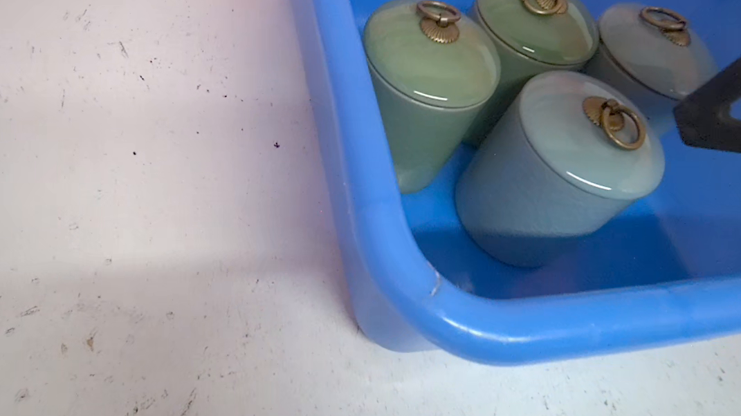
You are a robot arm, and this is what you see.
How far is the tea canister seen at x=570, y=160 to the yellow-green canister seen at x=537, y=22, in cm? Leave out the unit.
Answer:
9.5
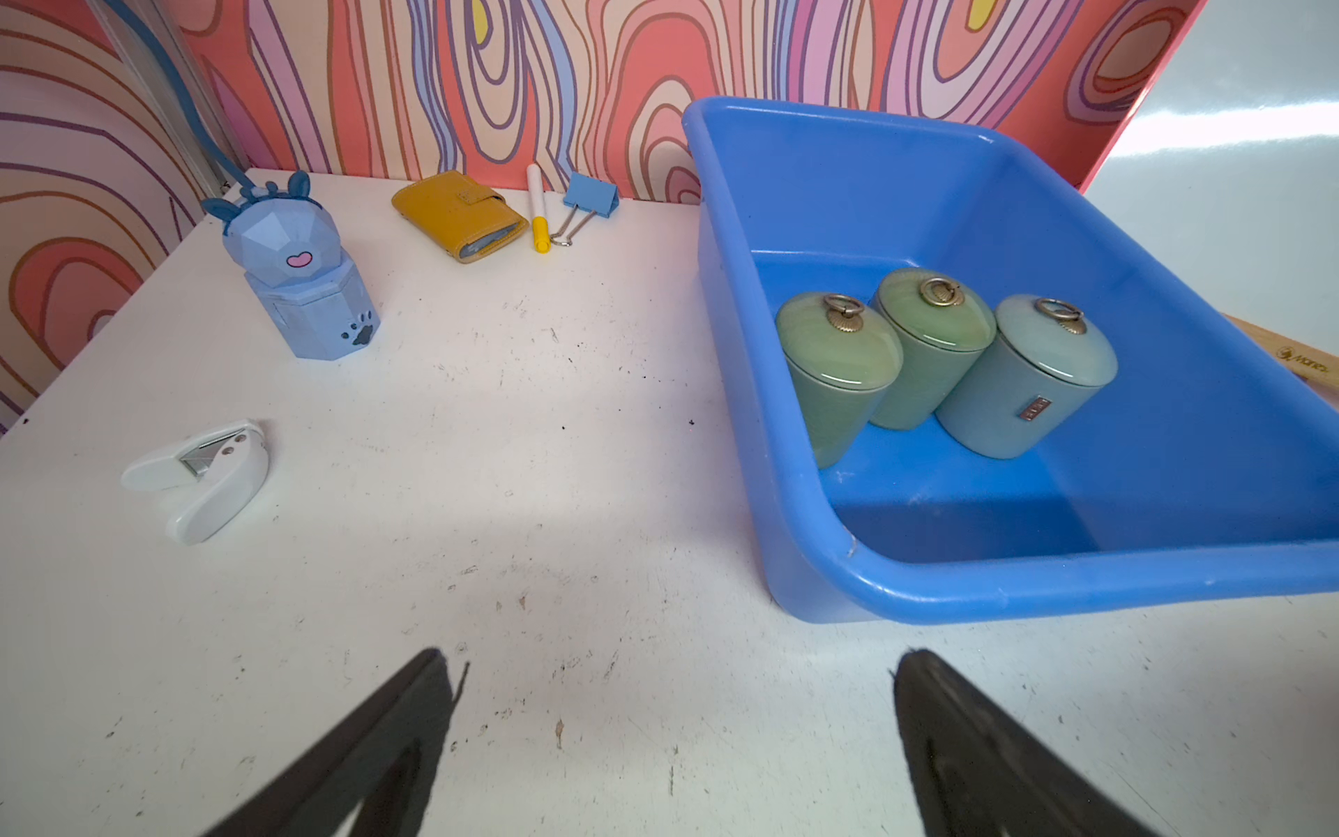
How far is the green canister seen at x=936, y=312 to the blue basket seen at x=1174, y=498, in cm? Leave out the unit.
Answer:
18.0
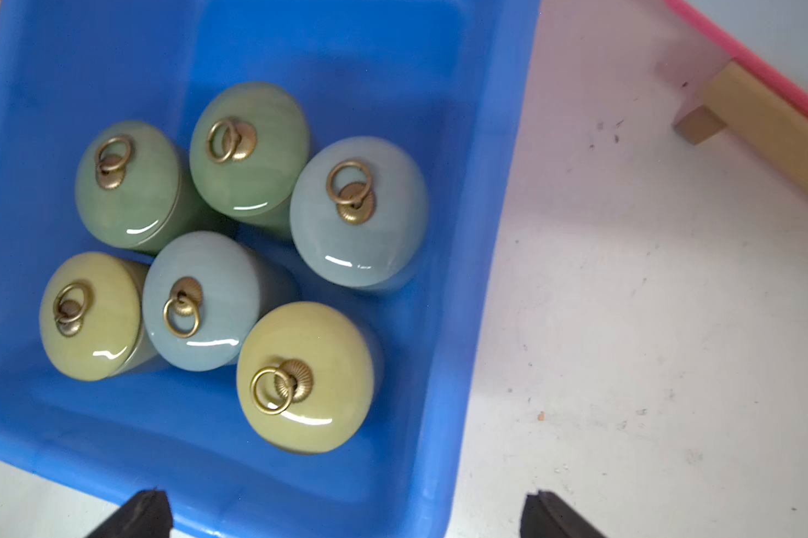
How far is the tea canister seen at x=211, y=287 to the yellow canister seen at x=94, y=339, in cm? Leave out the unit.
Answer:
8.5
